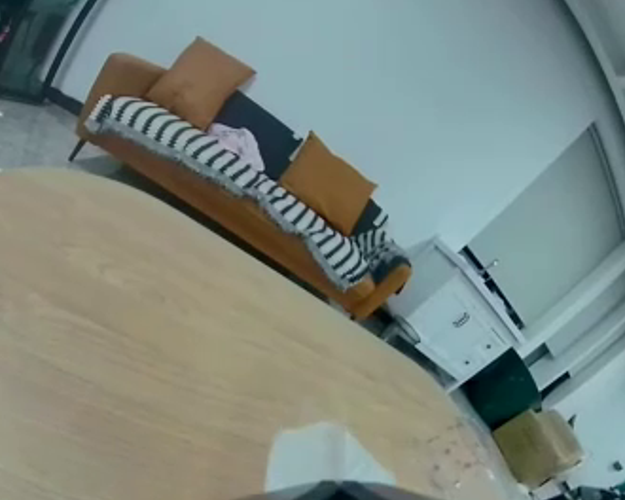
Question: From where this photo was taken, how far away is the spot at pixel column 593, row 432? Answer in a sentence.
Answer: The depth is 299 centimetres.

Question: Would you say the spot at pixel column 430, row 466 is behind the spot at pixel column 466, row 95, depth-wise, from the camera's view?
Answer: no

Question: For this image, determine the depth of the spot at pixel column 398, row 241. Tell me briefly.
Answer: Depth: 206 centimetres.

